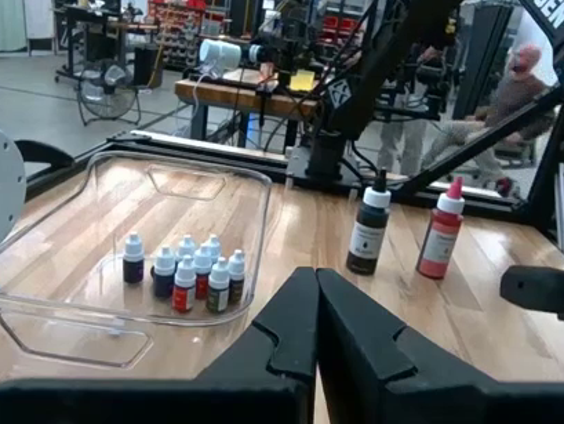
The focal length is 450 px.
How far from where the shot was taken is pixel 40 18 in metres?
3.94

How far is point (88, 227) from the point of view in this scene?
0.54 metres

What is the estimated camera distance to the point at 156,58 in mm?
3709

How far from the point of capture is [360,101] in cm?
66.2

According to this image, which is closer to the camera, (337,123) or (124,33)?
(337,123)

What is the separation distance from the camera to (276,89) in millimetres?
1343

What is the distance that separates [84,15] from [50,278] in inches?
154.25

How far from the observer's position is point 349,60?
66.3 cm

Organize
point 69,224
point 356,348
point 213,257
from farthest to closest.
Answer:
point 69,224 > point 213,257 > point 356,348

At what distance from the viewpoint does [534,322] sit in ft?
1.57

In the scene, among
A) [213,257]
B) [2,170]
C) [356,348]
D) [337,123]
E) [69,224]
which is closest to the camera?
[356,348]

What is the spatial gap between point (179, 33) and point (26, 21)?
4.627ft

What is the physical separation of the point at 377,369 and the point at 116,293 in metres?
0.41

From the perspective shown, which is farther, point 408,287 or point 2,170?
point 408,287

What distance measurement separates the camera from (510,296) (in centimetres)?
32.6

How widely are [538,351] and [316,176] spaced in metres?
0.45

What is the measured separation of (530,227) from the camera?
0.78m

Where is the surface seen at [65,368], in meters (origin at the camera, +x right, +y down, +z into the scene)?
(-0.156, 0.112, 0.319)

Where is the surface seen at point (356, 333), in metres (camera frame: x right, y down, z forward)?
(0.012, 0.019, 0.071)

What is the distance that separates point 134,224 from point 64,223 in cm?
8.2

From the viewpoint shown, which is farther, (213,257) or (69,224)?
(69,224)

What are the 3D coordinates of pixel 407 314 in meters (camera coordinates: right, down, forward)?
(0.130, 0.106, 0.464)

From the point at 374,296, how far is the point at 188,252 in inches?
8.16
